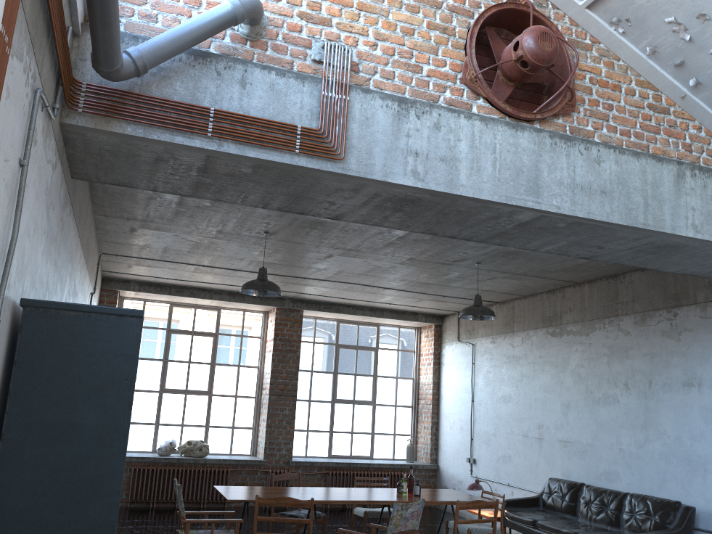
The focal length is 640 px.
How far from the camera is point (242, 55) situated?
4403 mm

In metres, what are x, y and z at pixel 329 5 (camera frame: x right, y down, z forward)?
(-0.20, -1.92, 4.71)

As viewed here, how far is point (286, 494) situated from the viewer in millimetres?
7120

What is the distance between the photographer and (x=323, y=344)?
13.6m

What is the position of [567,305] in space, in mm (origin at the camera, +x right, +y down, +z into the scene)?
(3242, 596, 9862)

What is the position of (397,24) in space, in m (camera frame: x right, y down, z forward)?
(0.31, -1.84, 4.88)

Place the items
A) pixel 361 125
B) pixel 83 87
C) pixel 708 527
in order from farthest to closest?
pixel 708 527
pixel 361 125
pixel 83 87

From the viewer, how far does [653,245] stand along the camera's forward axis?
5.70 m

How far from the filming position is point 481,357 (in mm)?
12039

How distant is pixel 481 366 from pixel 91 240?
24.0 feet

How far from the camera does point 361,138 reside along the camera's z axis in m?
4.48

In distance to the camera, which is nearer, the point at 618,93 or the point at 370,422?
the point at 618,93

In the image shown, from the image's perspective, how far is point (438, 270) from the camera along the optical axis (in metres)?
9.43

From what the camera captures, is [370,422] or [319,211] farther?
[370,422]

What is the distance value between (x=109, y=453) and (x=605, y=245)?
4.50 metres

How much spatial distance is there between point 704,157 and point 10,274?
18.2ft

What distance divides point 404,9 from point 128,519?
8.60 m

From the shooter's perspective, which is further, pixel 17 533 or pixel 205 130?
pixel 205 130

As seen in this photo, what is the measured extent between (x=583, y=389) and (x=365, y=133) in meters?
6.37

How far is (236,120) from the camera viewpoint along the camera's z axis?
13.7ft

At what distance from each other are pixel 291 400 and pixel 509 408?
13.5 feet

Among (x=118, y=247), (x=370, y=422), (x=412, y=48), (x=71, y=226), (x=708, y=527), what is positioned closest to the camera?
(x=412, y=48)

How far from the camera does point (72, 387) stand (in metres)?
3.10
